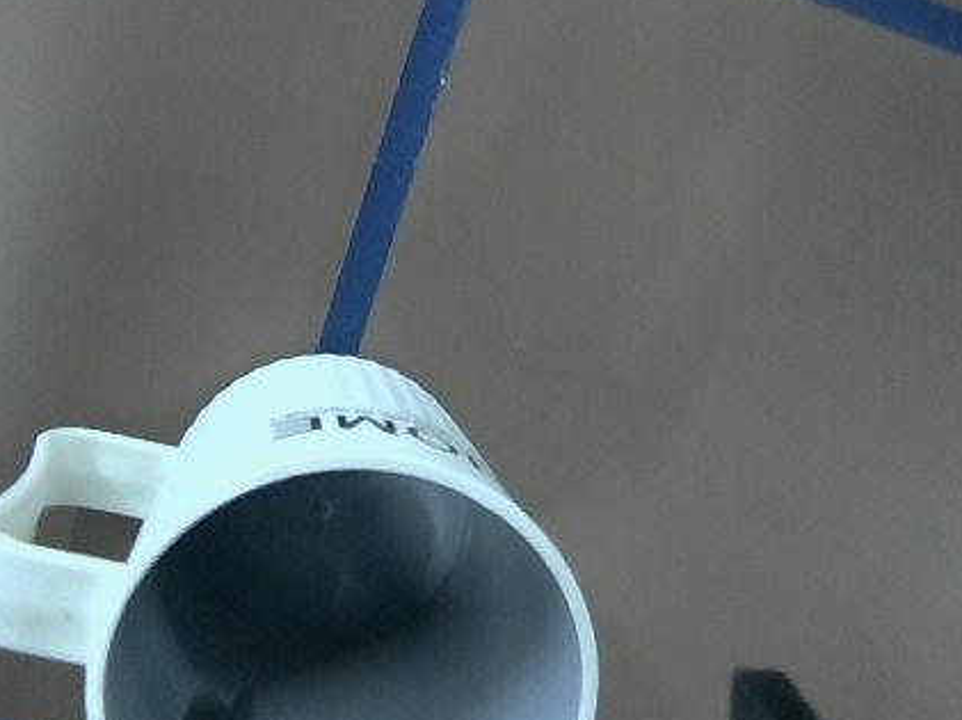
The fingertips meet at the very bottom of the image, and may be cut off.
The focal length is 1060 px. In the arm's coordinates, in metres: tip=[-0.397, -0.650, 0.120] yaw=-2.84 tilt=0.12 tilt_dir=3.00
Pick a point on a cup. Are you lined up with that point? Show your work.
Cup: pixel (334, 572)
Spot straight below the gripper: (402, 491)
Offset right in the picture: about -0.018 m
Offset up in the picture: about -0.022 m
Picture right, in the arm's axes = (cos(yaw), sin(yaw)) = (cos(-2.84), sin(-2.84)) = (-0.955, -0.297)
Picture up, in the arm's axes = (-sin(yaw), cos(yaw)) = (0.297, -0.955)
Move = offset right * picture right + offset up * picture up = -0.018 * (-0.955, -0.297) + (-0.022) * (0.297, -0.955) = (0.011, 0.026) m
New position = tip + move = (-0.397, -0.650) + (0.011, 0.026) = (-0.386, -0.624) m
Length of the move = sqrt(0.011^2 + 0.026^2) = 0.028 m
Lined up (within 0.02 m)? 0.028 >= 0.02, so no
